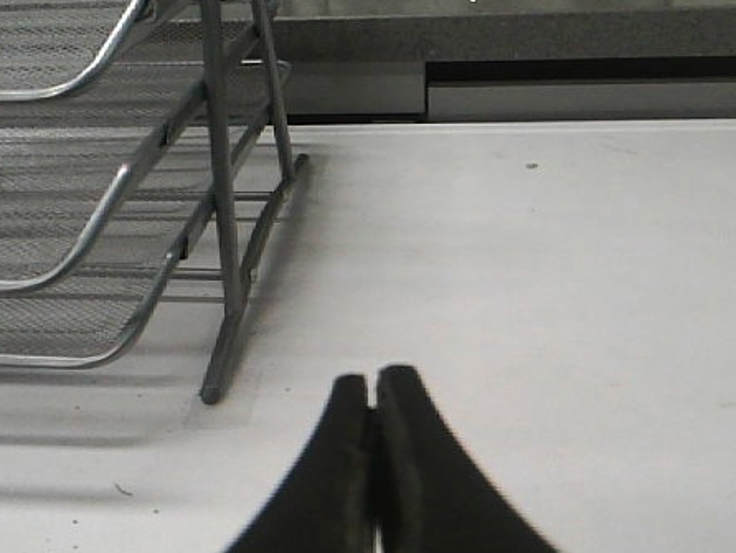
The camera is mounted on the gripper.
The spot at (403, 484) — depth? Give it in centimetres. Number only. 8.5
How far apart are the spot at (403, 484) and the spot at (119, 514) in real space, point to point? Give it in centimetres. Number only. 28.8
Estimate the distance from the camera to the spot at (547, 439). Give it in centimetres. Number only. 36.6
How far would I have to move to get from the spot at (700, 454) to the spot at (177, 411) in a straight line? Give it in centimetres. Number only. 23.5
